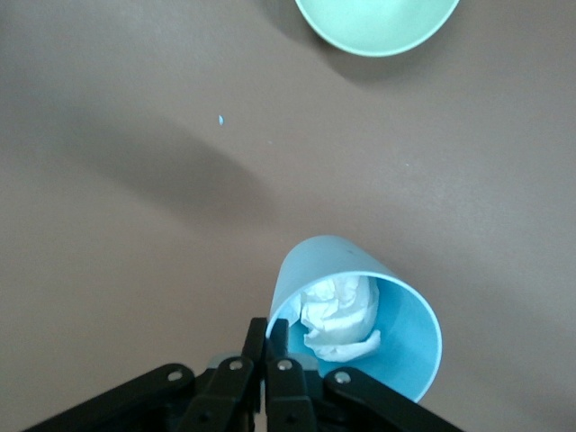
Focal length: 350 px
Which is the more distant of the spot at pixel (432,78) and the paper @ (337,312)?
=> the spot at pixel (432,78)
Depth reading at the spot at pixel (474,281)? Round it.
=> 15 in
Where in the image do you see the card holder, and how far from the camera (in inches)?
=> not found
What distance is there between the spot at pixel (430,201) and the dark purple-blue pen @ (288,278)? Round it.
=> no dark purple-blue pen in this image
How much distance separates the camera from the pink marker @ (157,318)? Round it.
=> no pink marker in this image
